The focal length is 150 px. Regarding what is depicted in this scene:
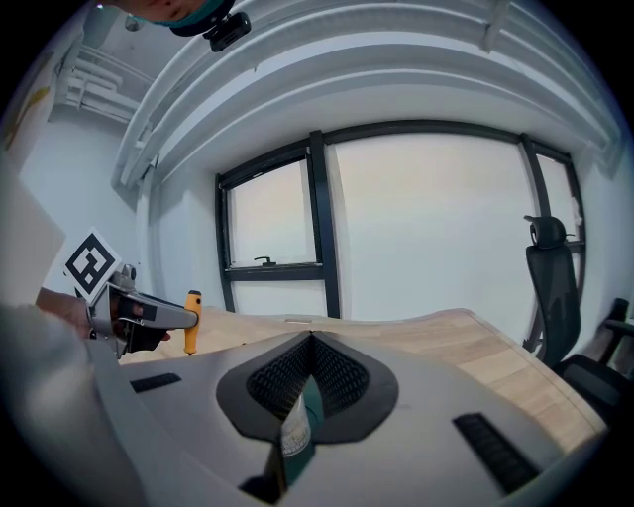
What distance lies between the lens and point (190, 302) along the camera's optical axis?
0.175m

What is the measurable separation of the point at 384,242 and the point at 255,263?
0.872 metres

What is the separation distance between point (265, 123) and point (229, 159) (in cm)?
43.2

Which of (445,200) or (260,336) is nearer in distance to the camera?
(260,336)

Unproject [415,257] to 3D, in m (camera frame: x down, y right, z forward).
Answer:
(0.006, 0.549, 0.738)

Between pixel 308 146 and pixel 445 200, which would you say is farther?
pixel 308 146

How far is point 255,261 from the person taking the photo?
1040mm

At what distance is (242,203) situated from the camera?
103.0 cm

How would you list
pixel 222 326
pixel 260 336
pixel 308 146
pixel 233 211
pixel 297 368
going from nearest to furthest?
1. pixel 297 368
2. pixel 260 336
3. pixel 222 326
4. pixel 308 146
5. pixel 233 211

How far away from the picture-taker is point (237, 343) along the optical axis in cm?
41.2

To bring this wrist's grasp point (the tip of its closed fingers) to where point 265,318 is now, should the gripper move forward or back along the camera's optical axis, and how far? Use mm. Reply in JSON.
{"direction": "forward", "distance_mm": 498}

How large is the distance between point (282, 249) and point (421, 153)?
1043mm

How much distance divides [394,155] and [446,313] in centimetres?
84.6

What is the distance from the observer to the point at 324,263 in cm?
80.9

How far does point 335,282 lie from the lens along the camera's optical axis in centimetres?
80.0

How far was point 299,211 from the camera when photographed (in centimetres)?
91.0

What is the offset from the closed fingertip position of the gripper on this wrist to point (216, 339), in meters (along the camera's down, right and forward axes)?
(0.234, -0.340, 0.321)

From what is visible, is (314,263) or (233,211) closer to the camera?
(314,263)

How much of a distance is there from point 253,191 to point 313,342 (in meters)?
1.140

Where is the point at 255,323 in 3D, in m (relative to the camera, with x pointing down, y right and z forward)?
(0.271, -0.248, 0.558)

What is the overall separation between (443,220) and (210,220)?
1.529 m

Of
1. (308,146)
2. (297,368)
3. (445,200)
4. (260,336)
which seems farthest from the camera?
(308,146)

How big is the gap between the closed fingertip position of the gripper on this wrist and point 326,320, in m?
0.487

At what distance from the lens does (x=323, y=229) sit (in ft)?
2.609

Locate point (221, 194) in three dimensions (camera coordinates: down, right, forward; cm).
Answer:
(-49.3, -74.5, 101.9)

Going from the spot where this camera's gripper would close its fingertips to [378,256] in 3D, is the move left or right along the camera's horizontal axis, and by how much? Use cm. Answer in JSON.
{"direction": "right", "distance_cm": 35.8}

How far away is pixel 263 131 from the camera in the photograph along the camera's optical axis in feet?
2.261
